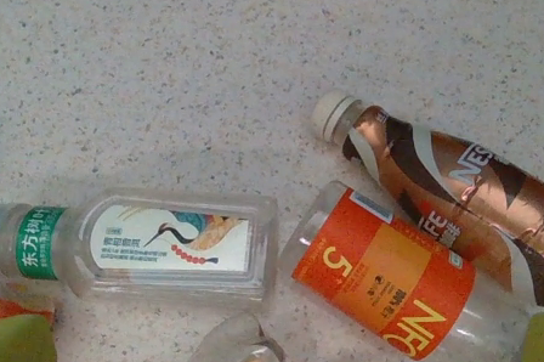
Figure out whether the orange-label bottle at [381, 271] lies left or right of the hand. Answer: Right.
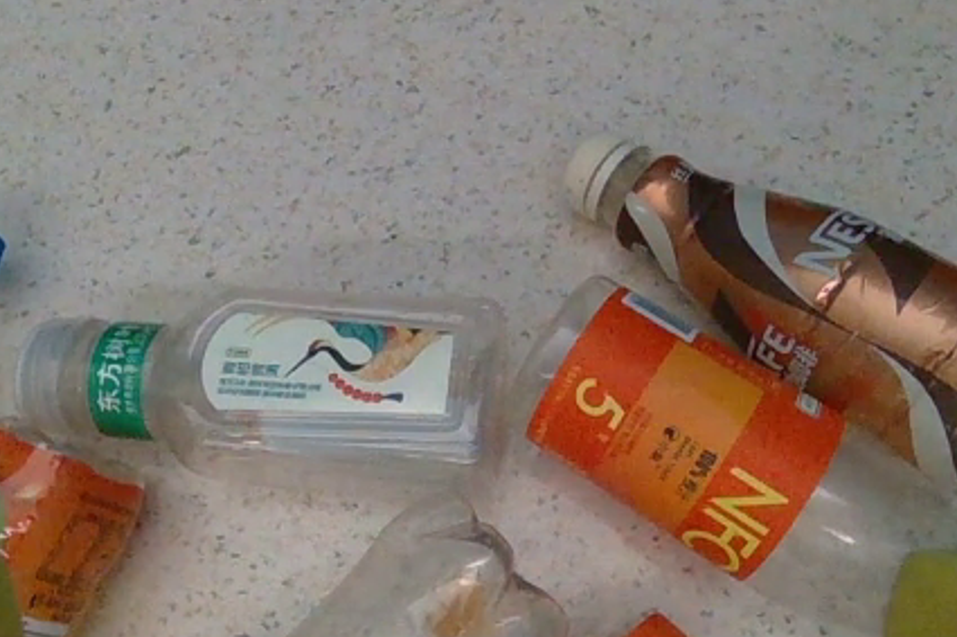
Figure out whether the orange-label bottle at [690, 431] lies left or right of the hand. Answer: Right.
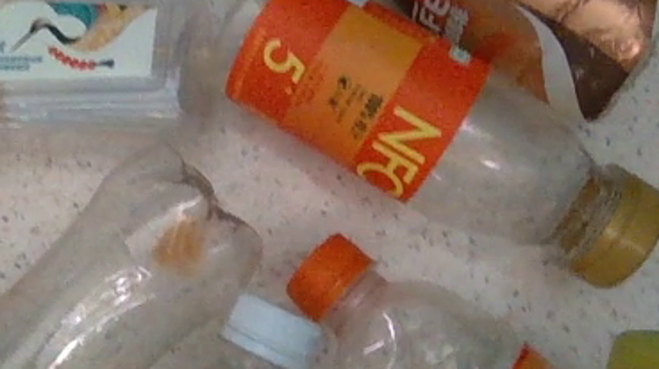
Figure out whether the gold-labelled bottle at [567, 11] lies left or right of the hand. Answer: Right.
